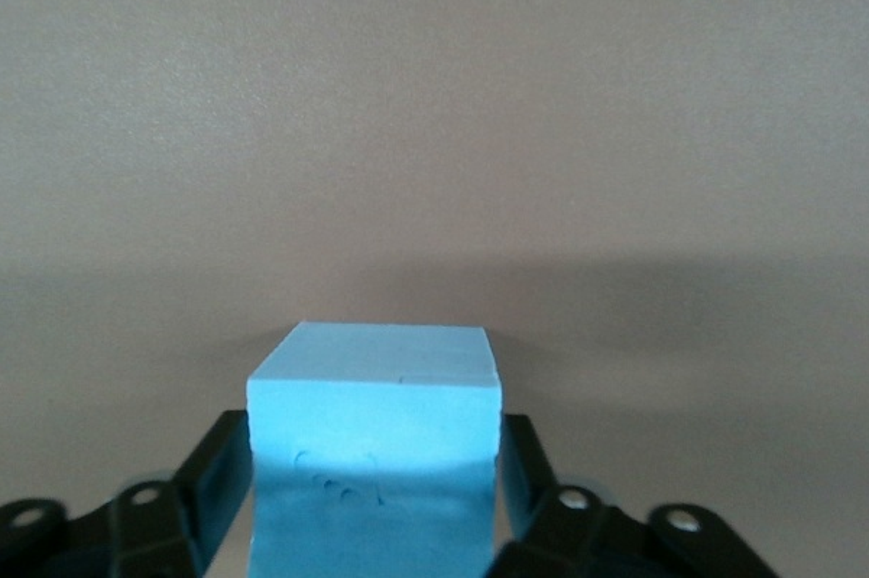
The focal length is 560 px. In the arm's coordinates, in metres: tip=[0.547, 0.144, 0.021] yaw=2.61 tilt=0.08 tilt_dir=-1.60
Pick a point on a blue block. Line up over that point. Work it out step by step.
Blue block: at (373, 426)
Going straight down, the gripper lands at: (380, 436)
Error right in the image ≈ 0.001 m
Error up in the image ≈ 0.014 m
Image right, in the arm's axes = (cos(yaw), sin(yaw)) = (cos(2.61), sin(2.61)) = (-0.862, 0.507)
Image up, in the arm's axes = (-sin(yaw), cos(yaw)) = (-0.507, -0.862)
Move = error right * image right + error up * image up = 0.001 * (-0.862, 0.507) + 0.014 * (-0.507, -0.862) = (-0.008, -0.012) m
New position = tip + move = (0.547, 0.144) + (-0.008, -0.012) = (0.539, 0.132) m
Length of the move = sqrt((-0.008)^2 + (-0.012)^2) = 0.014 m
Lined up to begin with (within 0.02 m)? 0.014 < 0.02, so yes
